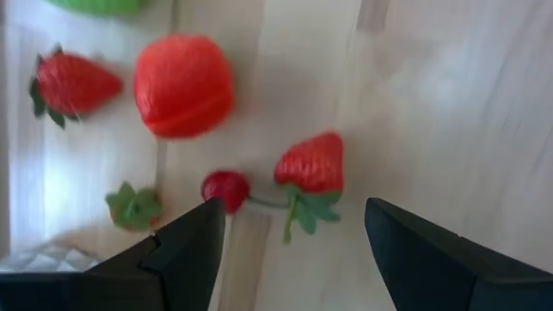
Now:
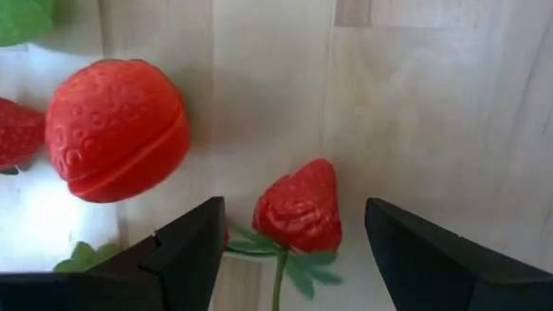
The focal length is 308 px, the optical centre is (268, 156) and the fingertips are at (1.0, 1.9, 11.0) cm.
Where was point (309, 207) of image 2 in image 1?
[319, 164]
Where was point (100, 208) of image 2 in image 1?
[144, 155]
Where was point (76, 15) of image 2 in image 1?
[153, 0]
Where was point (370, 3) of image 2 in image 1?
[385, 13]
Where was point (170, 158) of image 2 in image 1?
[215, 116]
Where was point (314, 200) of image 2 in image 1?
[323, 160]
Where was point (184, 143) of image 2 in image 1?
[227, 107]
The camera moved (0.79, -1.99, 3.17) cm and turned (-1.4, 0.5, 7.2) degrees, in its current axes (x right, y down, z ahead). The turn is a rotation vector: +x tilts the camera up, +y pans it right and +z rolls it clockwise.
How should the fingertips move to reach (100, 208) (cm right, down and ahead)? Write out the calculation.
In image 1: (144, 155)
Lens distortion: small
With the camera's turn undone = (144, 155) rotated by (1.4, -0.5, -7.2) degrees = (141, 163)
Disparity in y = 163 - 208 = -45 px
Pixels from centre = 163 - 156 = 7 px
Depth = (focal length · move down - pixels from centre · move ahead) / disparity = (308 · (-1.99) - 7 · 3.17) / (-45) = (-612.92 - 22.19) / (-45) = -635.11 / (-45) = 14.1 cm
Right of the camera = (x - centre x) · depth / focal length = (100 - 268) · 14.1 / 308 = -7.7 cm
Down from the camera = (y - centre y) · depth / focal length = (208 - 156) · 14.1 / 308 = 2.4 cm
From the fingertips = (right, down, depth) - fingertips = (-7.7, 2.4, 14.1) - (1.0, 1.9, 11.0) = (-8.7, 0.5, 3.1) cm
Would closing now pinch that exact spot? no
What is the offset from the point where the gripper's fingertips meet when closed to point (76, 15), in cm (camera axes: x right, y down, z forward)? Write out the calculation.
In image 1: (153, 0)
Lens distortion: small
With the camera's turn undone = (153, 0) rotated by (1.4, -0.5, -7.2) degrees = (129, 6)
Disparity in x = 129 - 76 = 53 px
Pixels from centre = 129 - 268 = -139 px
Depth = (focal length · move right - pixels from centre · move ahead) / disparity = (308 · 0.79 - (-139) · 3.17) / 53 = (243.32 - (-440.63)) / 53 = 683.95 / 53 = 12.9 cm
Right of the camera = (x - centre x) · depth / focal length = (76 - 268) · 12.9 / 308 = -8.0 cm
Down from the camera = (y - centre y) · depth / focal length = (15 - 156) · 12.9 / 308 = -5.9 cm
From the fingertips = (right, down, depth) - fingertips = (-8.0, -5.9, 12.9) - (1.0, 1.9, 11.0) = (-9.0, -7.8, 1.9) cm
Would closing now pinch that exact spot? no
